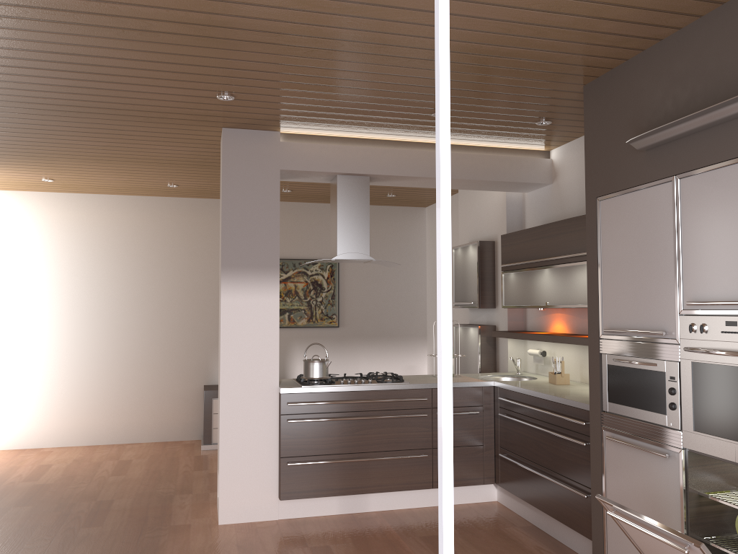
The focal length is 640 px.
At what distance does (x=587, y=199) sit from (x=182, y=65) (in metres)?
2.29

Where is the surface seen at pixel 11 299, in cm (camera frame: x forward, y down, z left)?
(669, 24, 375)

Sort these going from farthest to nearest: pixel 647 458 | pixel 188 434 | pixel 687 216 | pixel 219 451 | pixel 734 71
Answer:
pixel 188 434 > pixel 219 451 > pixel 647 458 > pixel 687 216 > pixel 734 71

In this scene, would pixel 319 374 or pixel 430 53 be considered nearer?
pixel 430 53

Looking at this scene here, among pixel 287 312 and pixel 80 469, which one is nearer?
pixel 80 469

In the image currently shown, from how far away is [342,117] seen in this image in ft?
13.8

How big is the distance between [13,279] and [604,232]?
5977 millimetres

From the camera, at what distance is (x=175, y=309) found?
7103 millimetres

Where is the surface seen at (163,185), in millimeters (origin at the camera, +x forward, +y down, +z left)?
(6457, -928, 2071)

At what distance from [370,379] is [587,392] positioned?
4.83 feet

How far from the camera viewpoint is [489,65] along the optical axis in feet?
10.8

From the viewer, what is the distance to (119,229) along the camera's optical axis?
23.0 ft

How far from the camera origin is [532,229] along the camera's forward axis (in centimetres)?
472

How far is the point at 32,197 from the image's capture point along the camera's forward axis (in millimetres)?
6791

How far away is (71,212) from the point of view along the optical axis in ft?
22.6

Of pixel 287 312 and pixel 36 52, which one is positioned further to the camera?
pixel 287 312

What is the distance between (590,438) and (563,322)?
149 cm

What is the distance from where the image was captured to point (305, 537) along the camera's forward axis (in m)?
4.06

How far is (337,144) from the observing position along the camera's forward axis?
4.66 meters

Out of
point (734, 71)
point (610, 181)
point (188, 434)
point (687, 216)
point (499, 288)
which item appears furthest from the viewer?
point (188, 434)

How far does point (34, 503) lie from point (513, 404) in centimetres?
361

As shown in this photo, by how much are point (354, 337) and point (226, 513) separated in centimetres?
350

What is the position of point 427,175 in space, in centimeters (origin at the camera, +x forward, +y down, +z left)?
(480, -76, -44)
